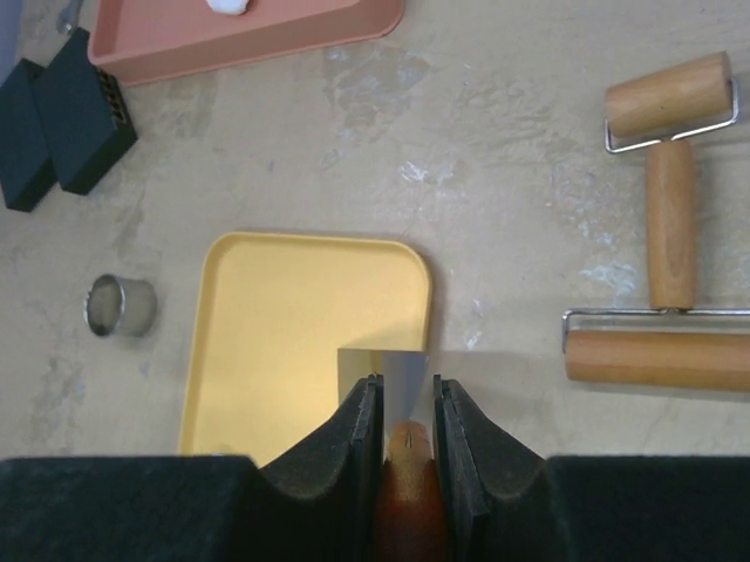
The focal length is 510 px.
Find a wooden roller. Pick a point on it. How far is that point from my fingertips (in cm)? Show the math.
Where the fingertips would meet: at (411, 378), depth ≈ 14.8 cm
Wooden roller: at (714, 362), depth ≈ 25.1 cm
Forward = object depth − fingertip depth = 25.1 − 14.8 = 10.3 cm
Right of the fingertips ≈ 14.9 cm
Down from the fingertips ≈ 1.1 cm
Total distance = √(forward² + right² + down²) = √(10.3² + 14.9² + 1.1²) = 18.1 cm
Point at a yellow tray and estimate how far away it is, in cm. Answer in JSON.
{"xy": [304, 295], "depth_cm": 40.6}
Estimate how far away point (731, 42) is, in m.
0.287
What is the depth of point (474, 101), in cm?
35.6
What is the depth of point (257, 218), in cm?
43.9
